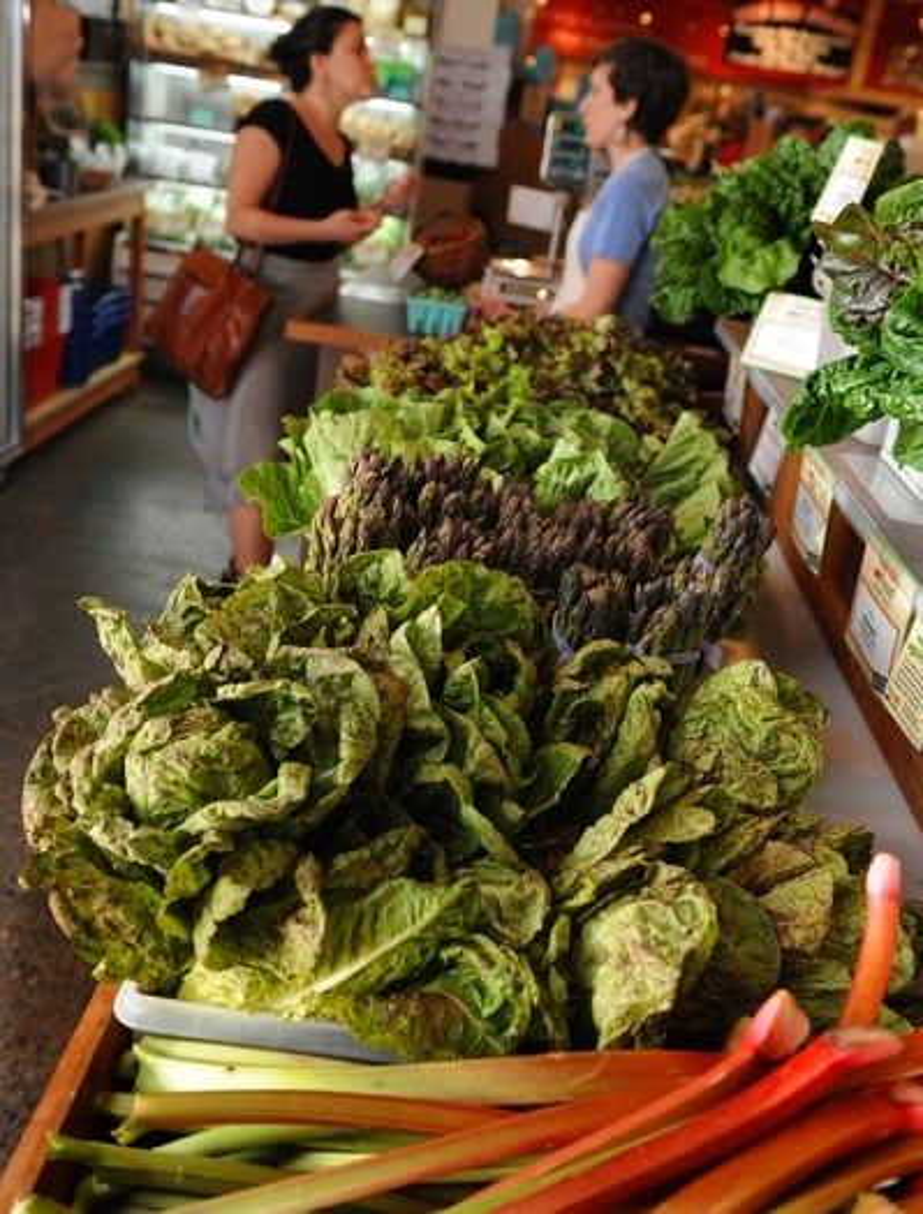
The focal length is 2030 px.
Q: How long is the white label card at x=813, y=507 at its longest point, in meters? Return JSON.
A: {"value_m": 0.15}
